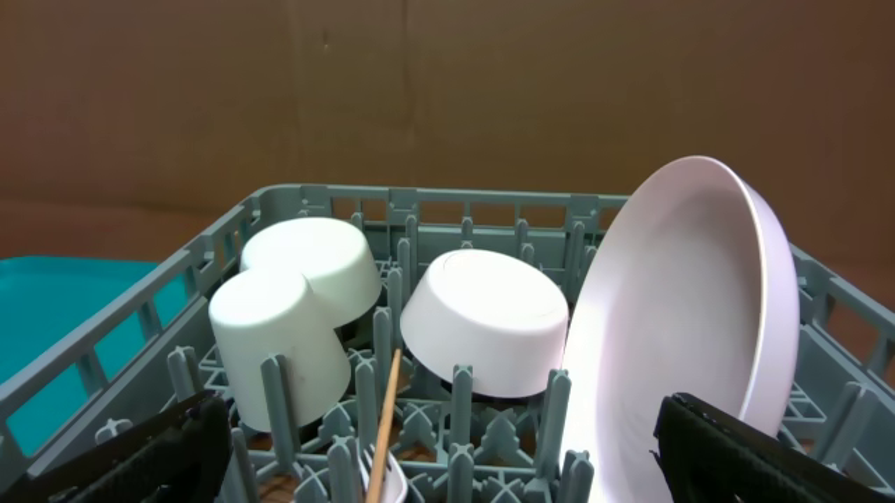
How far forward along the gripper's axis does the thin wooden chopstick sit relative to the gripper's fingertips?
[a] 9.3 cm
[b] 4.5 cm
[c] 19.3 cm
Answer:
a
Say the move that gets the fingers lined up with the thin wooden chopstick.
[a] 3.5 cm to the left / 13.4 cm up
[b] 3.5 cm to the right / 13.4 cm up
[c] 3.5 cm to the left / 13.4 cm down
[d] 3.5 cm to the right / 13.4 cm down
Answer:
c
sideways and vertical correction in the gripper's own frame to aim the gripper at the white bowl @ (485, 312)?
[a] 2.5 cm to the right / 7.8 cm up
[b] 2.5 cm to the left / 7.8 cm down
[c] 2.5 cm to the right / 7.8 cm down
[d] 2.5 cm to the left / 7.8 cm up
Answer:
c
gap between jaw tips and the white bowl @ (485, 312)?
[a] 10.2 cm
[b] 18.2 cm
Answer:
b
